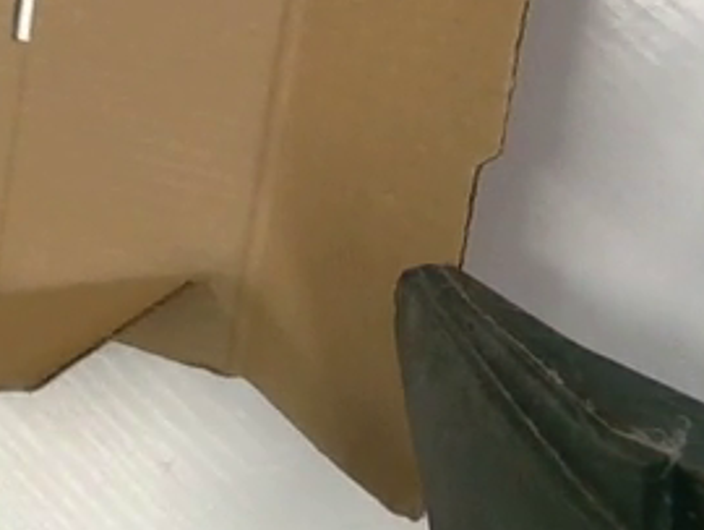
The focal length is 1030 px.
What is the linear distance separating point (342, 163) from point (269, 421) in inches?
2.36

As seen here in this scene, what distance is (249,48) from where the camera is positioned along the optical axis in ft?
0.655

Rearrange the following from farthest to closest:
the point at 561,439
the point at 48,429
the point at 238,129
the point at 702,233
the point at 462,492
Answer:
the point at 48,429 → the point at 238,129 → the point at 702,233 → the point at 462,492 → the point at 561,439

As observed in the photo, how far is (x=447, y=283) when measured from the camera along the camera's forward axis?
0.131 m

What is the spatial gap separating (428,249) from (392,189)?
0.013 metres

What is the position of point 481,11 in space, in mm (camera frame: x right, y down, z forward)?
(20, -40, 162)

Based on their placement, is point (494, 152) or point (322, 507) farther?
point (322, 507)

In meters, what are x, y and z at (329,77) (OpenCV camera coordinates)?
(-0.004, -0.035, 0.189)

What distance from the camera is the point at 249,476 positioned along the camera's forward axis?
0.220 meters

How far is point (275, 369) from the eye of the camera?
206 millimetres

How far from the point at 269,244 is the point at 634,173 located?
69mm

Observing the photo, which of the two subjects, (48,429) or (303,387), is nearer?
(303,387)

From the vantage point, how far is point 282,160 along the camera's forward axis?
0.658ft

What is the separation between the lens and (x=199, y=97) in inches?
8.07

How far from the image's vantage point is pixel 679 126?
18.0 centimetres

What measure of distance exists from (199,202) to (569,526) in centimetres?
13.5

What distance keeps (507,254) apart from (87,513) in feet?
0.374

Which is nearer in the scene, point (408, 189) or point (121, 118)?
point (408, 189)

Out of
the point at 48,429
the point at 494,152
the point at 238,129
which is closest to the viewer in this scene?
the point at 494,152

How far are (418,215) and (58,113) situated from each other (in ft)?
0.291

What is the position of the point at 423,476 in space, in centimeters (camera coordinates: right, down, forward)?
(0.9, 2.7, 13.9)

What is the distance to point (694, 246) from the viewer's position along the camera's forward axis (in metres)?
0.184

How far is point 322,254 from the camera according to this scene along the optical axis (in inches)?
7.60
